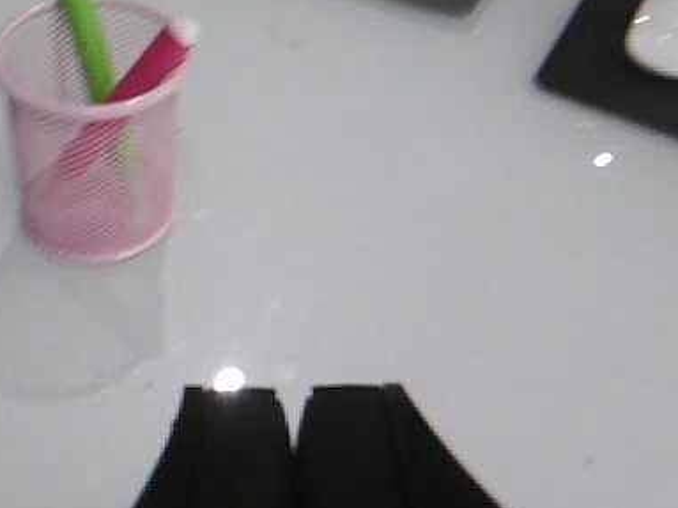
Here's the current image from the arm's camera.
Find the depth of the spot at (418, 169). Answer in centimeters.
52 cm

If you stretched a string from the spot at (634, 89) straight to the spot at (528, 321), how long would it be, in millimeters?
228 mm

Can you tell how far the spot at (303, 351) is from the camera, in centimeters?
42 cm

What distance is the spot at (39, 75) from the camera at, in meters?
0.42 m

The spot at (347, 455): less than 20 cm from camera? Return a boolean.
True

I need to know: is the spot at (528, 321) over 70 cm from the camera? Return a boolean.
False

